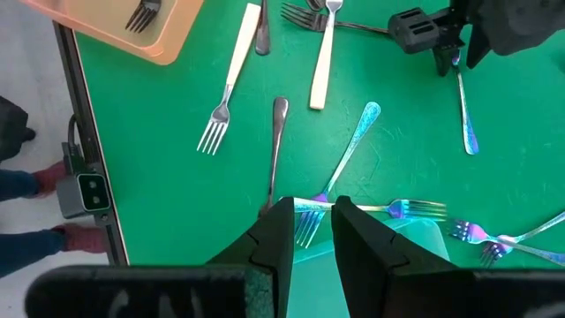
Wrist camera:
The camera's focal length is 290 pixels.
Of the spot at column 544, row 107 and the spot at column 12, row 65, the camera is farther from the spot at column 12, row 65.
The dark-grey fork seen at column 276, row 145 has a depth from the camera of 0.365 meters.
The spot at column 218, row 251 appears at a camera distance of 0.352 meters.
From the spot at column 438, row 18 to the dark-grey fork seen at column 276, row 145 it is 0.233 meters.
